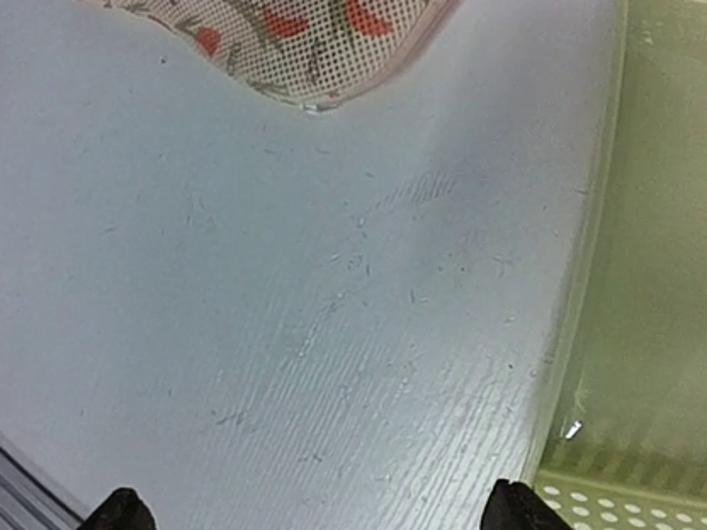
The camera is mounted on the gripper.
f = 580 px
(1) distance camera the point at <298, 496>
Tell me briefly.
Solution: The range from the camera to the point at <298, 496> is 32.7 centimeters.
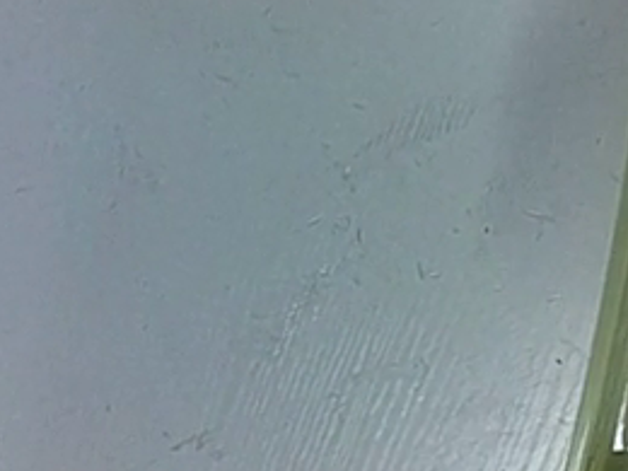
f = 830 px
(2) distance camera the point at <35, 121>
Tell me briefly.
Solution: The range from the camera to the point at <35, 121> is 39.1 centimeters.
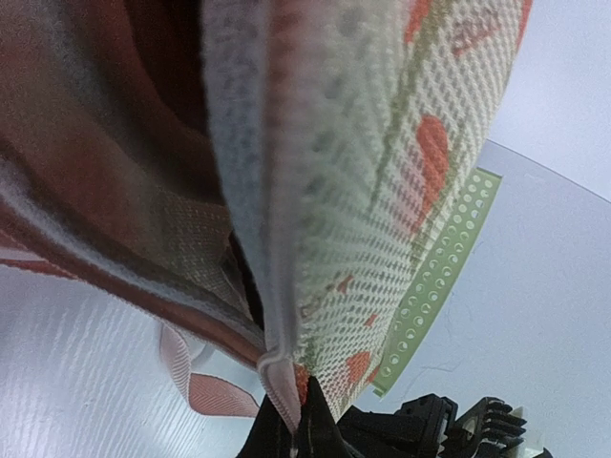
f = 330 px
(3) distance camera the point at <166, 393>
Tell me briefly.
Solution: The range from the camera to the point at <166, 393> is 13.1 centimeters.
